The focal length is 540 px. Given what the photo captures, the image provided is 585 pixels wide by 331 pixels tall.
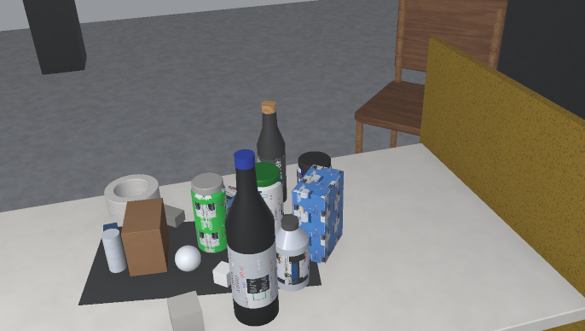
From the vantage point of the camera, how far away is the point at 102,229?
113.6 centimetres

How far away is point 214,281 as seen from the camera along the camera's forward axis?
0.985 metres

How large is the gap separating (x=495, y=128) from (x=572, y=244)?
272 mm

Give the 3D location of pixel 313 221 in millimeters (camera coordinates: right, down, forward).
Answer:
(38, 100, 981)

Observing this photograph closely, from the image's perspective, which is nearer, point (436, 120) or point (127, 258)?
point (127, 258)

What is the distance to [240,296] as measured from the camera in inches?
34.32

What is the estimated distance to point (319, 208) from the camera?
962mm

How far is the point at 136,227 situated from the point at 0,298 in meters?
0.269

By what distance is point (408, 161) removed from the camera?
1342 mm

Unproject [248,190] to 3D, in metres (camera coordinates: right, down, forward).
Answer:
(-0.064, 0.036, 0.790)

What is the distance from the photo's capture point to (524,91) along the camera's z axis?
0.996 metres

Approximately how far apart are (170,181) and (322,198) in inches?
69.08

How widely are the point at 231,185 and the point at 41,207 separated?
0.423 metres

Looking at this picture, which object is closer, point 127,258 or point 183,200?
point 127,258

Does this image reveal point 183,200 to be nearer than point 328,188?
No

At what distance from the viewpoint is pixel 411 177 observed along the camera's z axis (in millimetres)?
1277

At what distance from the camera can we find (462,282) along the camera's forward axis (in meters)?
0.971
